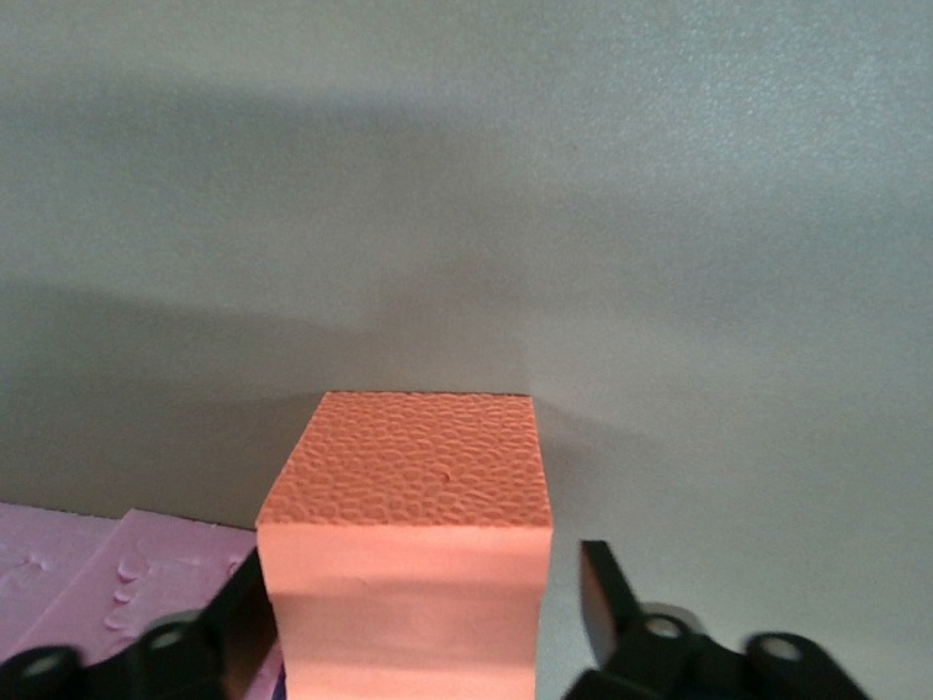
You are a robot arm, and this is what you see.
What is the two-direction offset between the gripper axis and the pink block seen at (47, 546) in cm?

11.6 centimeters to the left and 0.1 centimeters up.

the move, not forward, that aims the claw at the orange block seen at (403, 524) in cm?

Needs 0.3 centimeters to the left and 3.1 centimeters up to point at the orange block seen at (403, 524).

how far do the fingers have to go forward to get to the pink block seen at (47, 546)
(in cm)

0.5 centimeters in the pointing direction.

